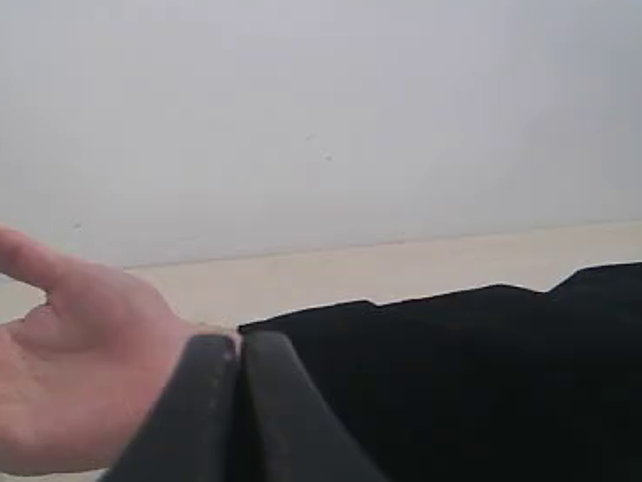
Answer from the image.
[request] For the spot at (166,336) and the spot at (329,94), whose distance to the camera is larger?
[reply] The spot at (329,94), it's more distant.
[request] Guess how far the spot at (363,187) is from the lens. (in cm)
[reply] Estimated at 70.4 cm.
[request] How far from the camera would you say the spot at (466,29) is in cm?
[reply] Around 65.6 cm.
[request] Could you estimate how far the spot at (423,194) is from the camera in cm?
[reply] 71.4 cm from the camera.
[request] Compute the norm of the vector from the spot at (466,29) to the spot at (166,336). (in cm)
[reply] approx 41.6 cm
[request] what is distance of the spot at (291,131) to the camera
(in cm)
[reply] I'd say 67.3 cm.
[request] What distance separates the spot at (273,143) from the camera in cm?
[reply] It's 67.6 cm away.
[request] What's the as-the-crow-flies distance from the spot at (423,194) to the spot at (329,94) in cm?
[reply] It's about 11.7 cm.
